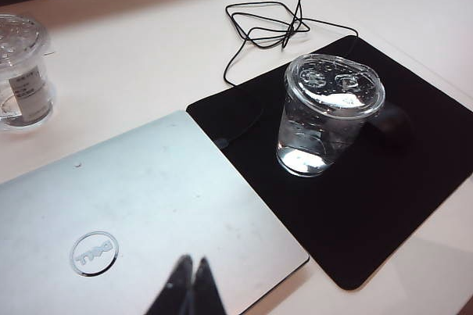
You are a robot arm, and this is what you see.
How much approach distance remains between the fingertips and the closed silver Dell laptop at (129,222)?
0.188 metres.

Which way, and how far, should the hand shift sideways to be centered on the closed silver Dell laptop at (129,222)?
Left 0.088 metres.

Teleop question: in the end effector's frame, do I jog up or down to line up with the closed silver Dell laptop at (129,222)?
Down.

